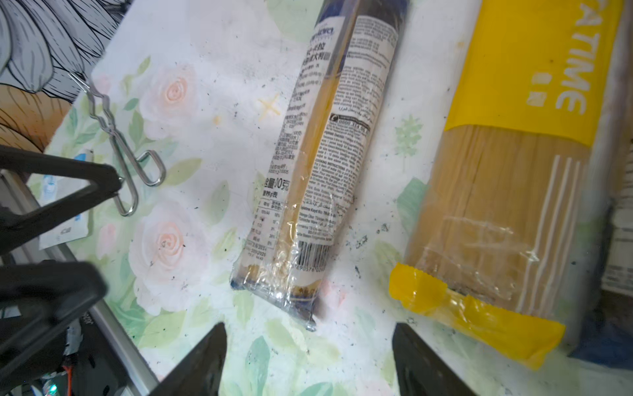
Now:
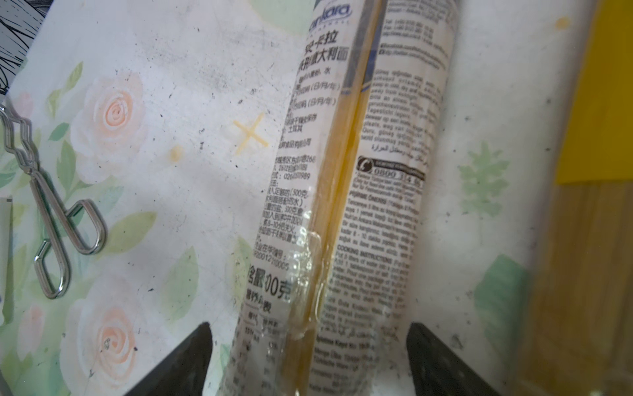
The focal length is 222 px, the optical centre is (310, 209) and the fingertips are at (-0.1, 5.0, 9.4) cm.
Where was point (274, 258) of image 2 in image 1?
[281, 169]
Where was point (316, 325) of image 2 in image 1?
[301, 200]
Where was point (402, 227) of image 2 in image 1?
[352, 151]
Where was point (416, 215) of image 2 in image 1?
[361, 146]
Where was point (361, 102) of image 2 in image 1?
[335, 83]
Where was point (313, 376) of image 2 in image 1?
[298, 227]
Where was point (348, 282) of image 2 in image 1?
[320, 178]
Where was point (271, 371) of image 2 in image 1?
[275, 228]
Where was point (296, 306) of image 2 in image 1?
[291, 191]
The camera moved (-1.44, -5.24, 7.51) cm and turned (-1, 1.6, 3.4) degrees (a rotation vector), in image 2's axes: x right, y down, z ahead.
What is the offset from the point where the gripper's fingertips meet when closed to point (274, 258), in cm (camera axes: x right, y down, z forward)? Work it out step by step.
Same point in image 1: (281, 169)
Lens distortion: small, but non-square pixels can throw off triangulation
Depth by eye ≈ 10.2 cm
Right of the camera ≈ -1.7 cm
Down from the camera ≈ 2.1 cm
Offset = (right, down, depth) − fingertips = (-1.7, 2.1, 10.2) − (-0.1, 5.0, 9.4) = (-1.6, -2.9, 0.8) cm
Between the fingers? no
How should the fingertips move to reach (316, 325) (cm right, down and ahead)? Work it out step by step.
Same point in image 1: (301, 200)
Lens distortion: small
Corrected for the turn = (301, 200) rotated by (1, -1.6, -3.4) degrees = (294, 197)
Shift in y = 197 − 325 = -128 px
Pixels from centre = 197 − 209 = -12 px
Depth = (focal length × move down − pixels from centre × move ahead) ÷ shift = (222 × (-5.24) − (-12) × 7.51) ÷ (-128) = (-1163.28 − (-90.12)) ÷ (-128) = -1073.16 ÷ (-128) = 8.4 cm
Right of the camera ≈ 0.2 cm
Down from the camera ≈ 4.1 cm
Offset = (right, down, depth) − fingertips = (0.2, 4.1, 8.4) − (-0.1, 5.0, 9.4) = (0.3, -0.9, -1.0) cm
Between the fingers? maybe
